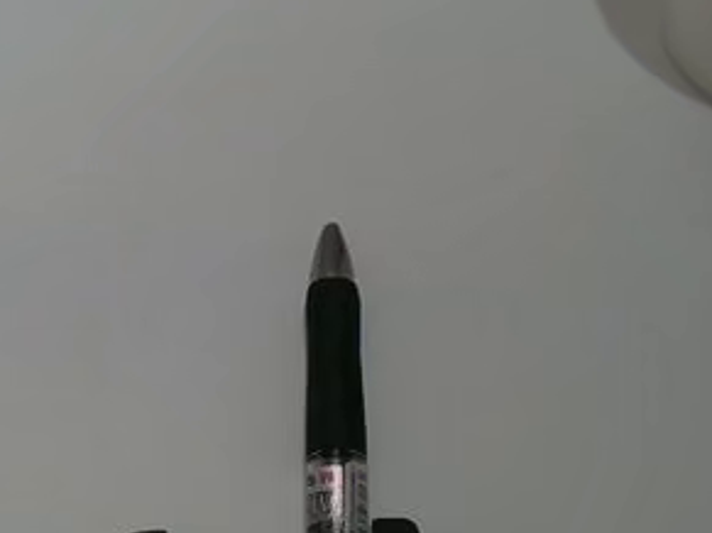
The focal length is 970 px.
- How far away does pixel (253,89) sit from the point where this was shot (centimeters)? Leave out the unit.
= 22.7
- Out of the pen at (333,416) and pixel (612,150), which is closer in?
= pen at (333,416)
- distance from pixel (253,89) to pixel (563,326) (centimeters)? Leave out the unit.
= 8.9
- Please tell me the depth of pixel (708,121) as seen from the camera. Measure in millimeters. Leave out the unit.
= 244
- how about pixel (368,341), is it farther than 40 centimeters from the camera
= nope
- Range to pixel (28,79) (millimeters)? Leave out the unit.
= 218
